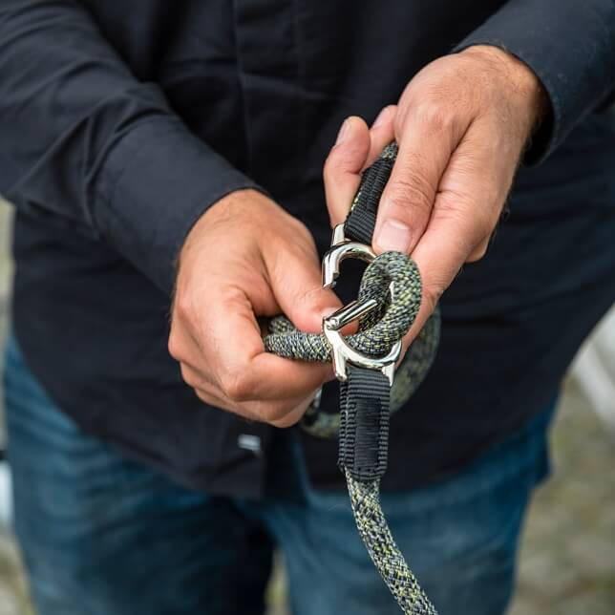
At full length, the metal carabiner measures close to 5.8 centimeters.
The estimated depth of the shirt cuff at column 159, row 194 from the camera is 69.8 centimeters.
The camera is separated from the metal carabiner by 57.6 centimeters.
